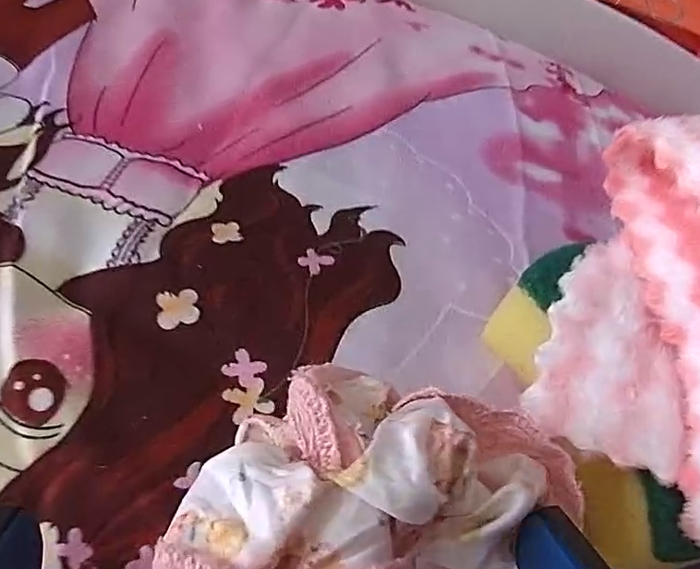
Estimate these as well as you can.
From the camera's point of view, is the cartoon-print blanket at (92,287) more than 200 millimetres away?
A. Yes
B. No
B

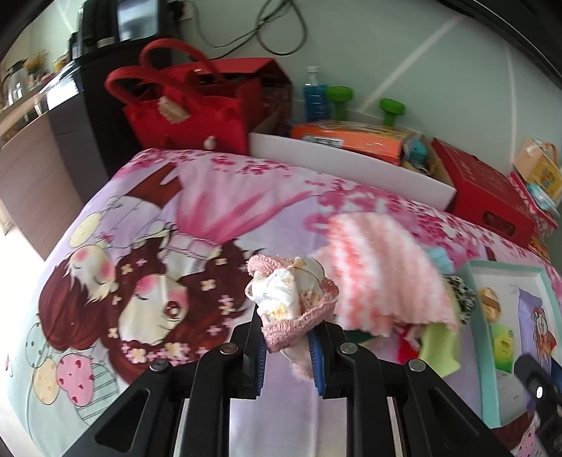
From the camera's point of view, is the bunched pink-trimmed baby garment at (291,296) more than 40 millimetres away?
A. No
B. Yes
B

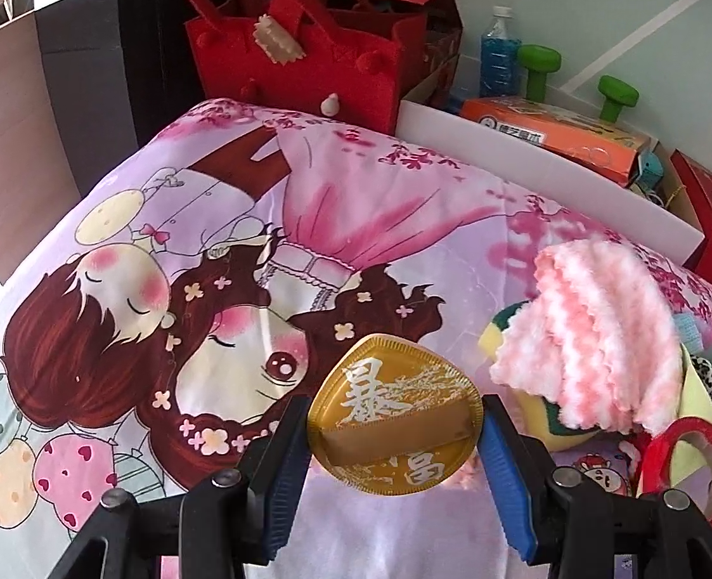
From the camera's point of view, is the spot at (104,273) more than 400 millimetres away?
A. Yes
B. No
B

